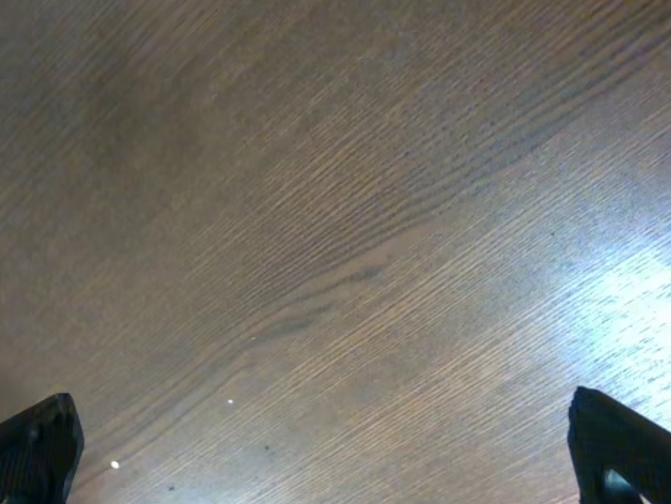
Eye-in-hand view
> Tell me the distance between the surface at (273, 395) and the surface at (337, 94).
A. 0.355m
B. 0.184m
B
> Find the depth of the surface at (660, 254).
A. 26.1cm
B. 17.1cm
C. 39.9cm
A
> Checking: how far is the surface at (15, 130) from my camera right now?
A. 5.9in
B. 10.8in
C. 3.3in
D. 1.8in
B
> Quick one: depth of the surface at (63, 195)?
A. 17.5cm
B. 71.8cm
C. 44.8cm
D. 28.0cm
D
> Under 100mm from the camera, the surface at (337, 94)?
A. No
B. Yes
A
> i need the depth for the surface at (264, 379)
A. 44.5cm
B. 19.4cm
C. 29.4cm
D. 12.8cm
C
